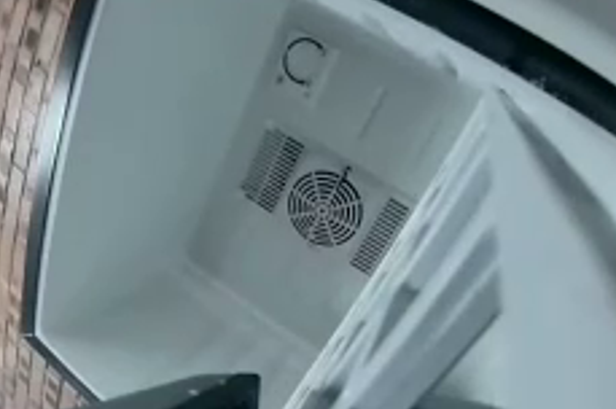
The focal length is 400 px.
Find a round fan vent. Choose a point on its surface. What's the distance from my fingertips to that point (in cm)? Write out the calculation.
Where the fingertips would meet: pixel (284, 378), depth ≈ 10.7 cm
Round fan vent: pixel (321, 197), depth ≈ 41.9 cm
Ahead = object depth - fingertip depth = 41.9 - 10.7 = 31.2 cm
Right of the fingertips ≈ 1.9 cm
Down from the fingertips ≈ -4.3 cm
Straight-line distance = √(ahead² + right² + down²) = √(31.2² + 1.9² + (-4.3)²) = 31.6 cm
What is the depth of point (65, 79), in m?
0.24
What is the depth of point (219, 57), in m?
0.34
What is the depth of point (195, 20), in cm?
28.4
